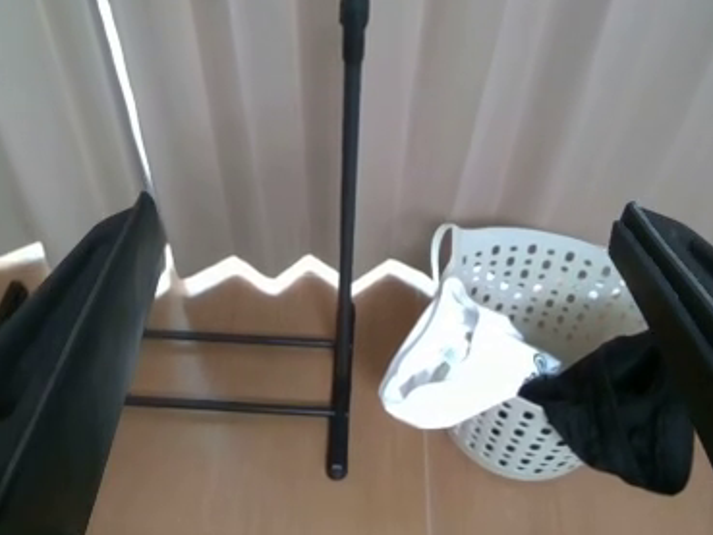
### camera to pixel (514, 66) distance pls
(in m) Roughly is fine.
1.05

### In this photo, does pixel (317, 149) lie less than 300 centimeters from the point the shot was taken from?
yes

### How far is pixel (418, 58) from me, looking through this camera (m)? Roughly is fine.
1.10

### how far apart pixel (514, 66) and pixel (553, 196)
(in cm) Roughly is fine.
31

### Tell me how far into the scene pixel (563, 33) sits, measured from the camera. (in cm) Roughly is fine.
101

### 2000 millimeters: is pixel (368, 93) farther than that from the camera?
no

